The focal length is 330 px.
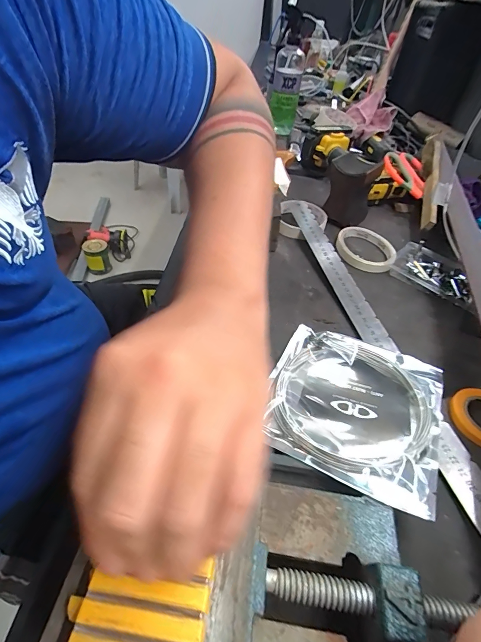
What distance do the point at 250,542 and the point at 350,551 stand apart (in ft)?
0.21

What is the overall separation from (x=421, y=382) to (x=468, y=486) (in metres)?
0.09

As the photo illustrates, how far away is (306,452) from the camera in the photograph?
0.26m

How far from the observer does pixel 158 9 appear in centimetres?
23.9

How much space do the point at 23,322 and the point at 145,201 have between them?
2043 mm

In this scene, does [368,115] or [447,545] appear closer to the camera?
[447,545]

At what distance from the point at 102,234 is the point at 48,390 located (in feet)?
4.86

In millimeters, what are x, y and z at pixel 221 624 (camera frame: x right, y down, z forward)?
(-9, 143, 157)

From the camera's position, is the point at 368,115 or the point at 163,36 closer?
the point at 163,36

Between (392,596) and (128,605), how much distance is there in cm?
12.6

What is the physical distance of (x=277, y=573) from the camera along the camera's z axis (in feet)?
0.58

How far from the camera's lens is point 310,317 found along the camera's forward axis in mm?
392

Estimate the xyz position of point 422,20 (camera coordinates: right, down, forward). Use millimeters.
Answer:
(481, -793, 877)

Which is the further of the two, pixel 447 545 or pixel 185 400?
pixel 447 545

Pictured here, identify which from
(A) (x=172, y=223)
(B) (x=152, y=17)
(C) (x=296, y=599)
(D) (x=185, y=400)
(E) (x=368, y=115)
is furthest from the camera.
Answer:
(A) (x=172, y=223)

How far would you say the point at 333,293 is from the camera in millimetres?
415

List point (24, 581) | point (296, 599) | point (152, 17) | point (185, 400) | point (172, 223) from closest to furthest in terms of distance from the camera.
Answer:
point (185, 400), point (296, 599), point (152, 17), point (24, 581), point (172, 223)

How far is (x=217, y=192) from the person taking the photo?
0.26m

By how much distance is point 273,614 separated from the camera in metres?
0.18

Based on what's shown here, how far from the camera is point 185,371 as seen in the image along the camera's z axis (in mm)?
139

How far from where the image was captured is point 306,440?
261 mm

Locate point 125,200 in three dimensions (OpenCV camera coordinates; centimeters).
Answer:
(-73.8, -77.4, 213.4)

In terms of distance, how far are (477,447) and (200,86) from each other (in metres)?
0.38
